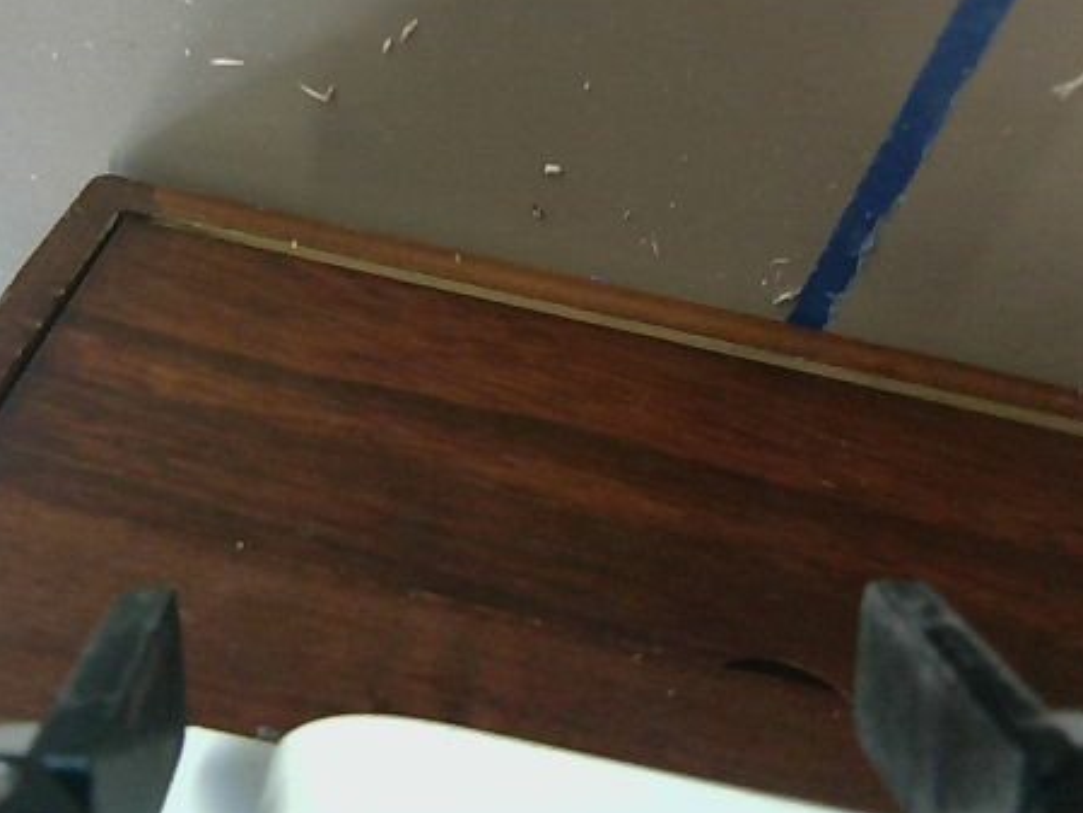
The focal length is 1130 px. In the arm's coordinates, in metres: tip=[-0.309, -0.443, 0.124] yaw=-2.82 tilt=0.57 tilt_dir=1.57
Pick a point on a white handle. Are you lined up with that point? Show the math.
White handle: pixel (572, 806)
Where the gripper would land: (608, 111)
Error right in the image ≈ 0.011 m (as if seen from straight overhead; perspective puts the point's pixel left of the landing spot)
Error up in the image ≈ -0.022 m
Image right, in the arm's axes = (cos(yaw), sin(yaw)) = (cos(-2.82), sin(-2.82)) = (-0.949, -0.316)
Image up, in the arm's axes = (-sin(yaw), cos(yaw)) = (0.316, -0.949)
Move = error right * image right + error up * image up = 0.011 * (-0.949, -0.316) + (-0.022) * (0.316, -0.949) = (-0.017, 0.017) m
Target = tip + move = (-0.309, -0.443) + (-0.017, 0.017) = (-0.326, -0.426) m
Length of the move = sqrt((-0.017)^2 + 0.017^2) = 0.024 m
Lined up (within 0.02 m)? 0.024 >= 0.02, so no
